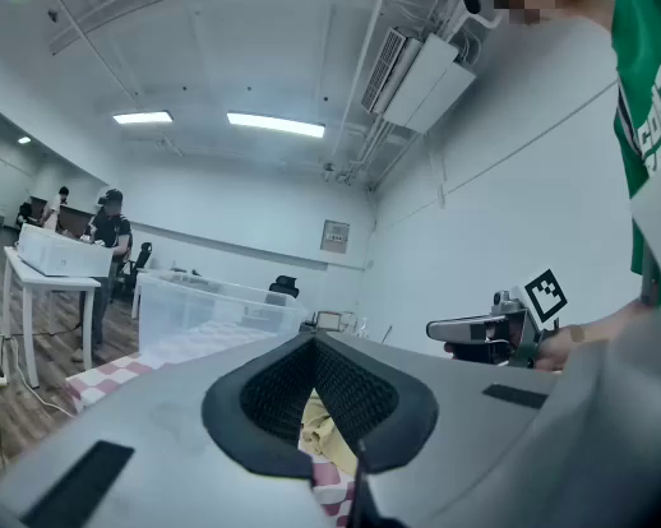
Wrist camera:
(1) Depth-wise, how much farther is the surface at x=297, y=216 than the bin @ x=209, y=301? Give it in m.
Solution: 2.76 m.
(2) Tell me the distance between the bin @ x=209, y=301 and the surface at x=301, y=278. Give it in m.
Solution: It's about 2.82 m.
(3) How far into the scene is the surface at x=268, y=249, counting from the camera? Give it in m.
Solution: Estimated at 3.22 m.
(4) How much distance separates the camera from the surface at x=197, y=255? Give it in m.
Solution: I'd say 3.04 m.
